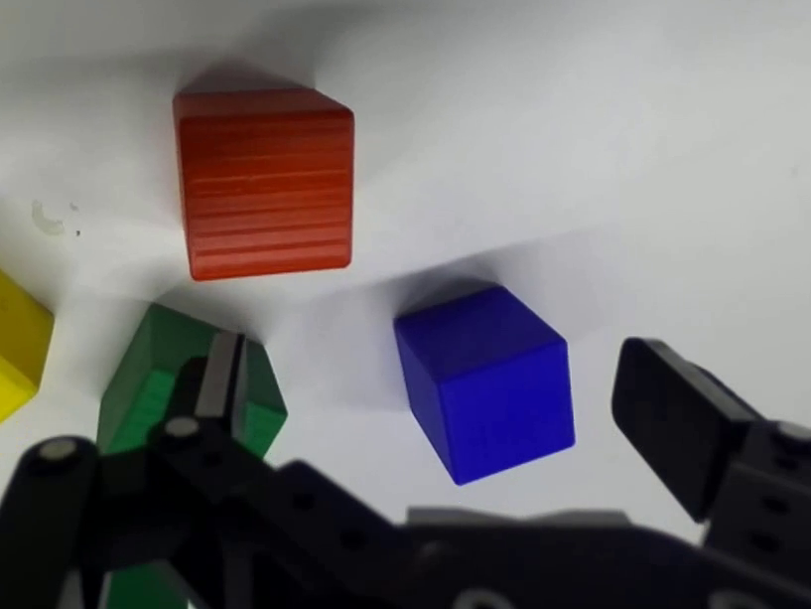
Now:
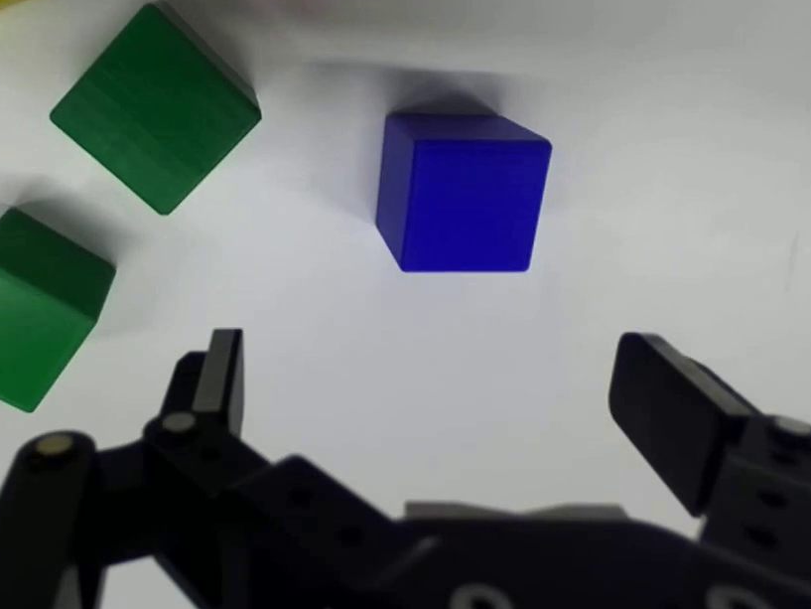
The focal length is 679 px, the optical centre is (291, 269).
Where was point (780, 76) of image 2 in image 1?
[754, 159]
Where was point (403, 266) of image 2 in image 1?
[455, 478]
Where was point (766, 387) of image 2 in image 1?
out of view
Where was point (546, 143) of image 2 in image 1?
[560, 340]
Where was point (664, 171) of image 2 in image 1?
[668, 273]
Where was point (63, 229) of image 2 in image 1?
hidden
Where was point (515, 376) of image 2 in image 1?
[580, 484]
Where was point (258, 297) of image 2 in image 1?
hidden
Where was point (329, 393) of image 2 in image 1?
hidden
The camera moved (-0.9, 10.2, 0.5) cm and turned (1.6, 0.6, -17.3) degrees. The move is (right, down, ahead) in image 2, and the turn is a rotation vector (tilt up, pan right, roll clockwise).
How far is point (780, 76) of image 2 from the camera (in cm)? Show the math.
Match in image 1: (754, 159)
Lens distortion: small
With the camera's turn undone = (754, 159) rotated by (-1.6, -0.6, 17.3) degrees = (752, 319)
Disparity in y = 319 - 76 = 243 px
Pixels from centre = 319 - 269 = 50 px
Depth = (focal length * move down - pixels from centre * move ahead) / disparity = (679 * 10.2 - 50 * 0.5) / 243 = (6925.8 - 25) / 243 = 6900.8 / 243 = 28.4 cm
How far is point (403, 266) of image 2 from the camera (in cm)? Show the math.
Match in image 1: (455, 478)
Lens distortion: small
With the camera's turn undone = (455, 478) rotated by (-1.6, -0.6, 17.3) degrees = (376, 537)
Disparity in y = 537 - 266 = 271 px
Pixels from centre = 537 - 269 = 268 px
Depth = (focal length * move down - pixels from centre * move ahead) / disparity = (679 * 10.2 - 268 * 0.5) / 271 = (6925.8 - 134) / 271 = 6791.8 / 271 = 25.1 cm
